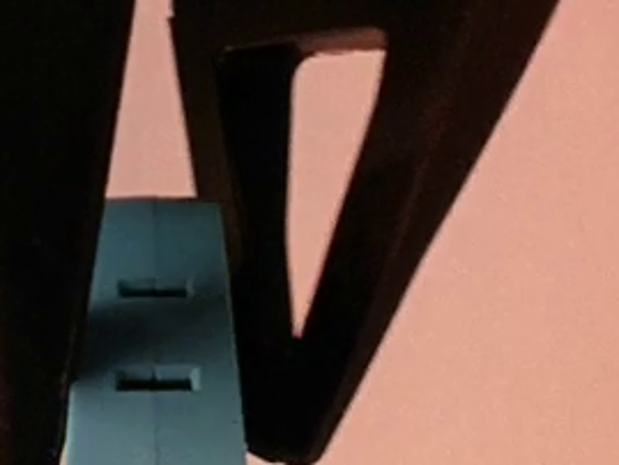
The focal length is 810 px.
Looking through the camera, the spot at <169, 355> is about 8 cm away.
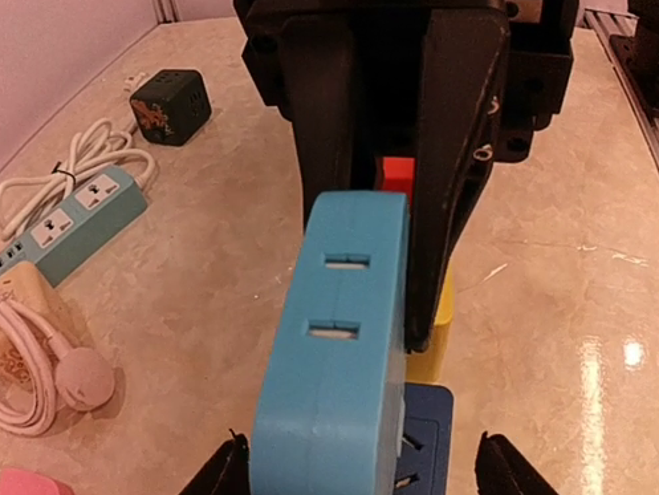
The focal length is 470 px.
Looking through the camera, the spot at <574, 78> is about 45 cm away.
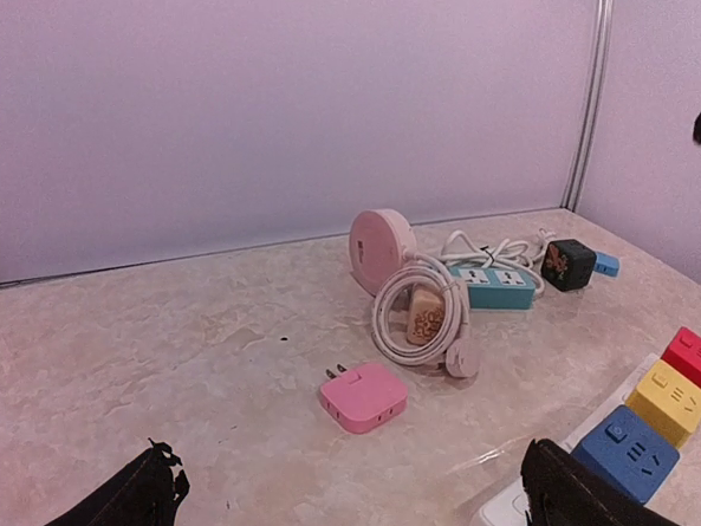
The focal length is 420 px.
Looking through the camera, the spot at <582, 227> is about 79 cm away.
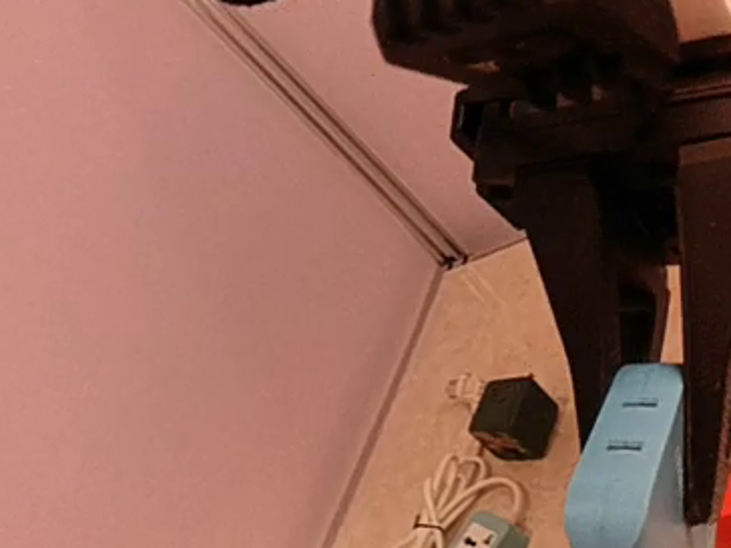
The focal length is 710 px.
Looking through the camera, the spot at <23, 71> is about 70 cm away.
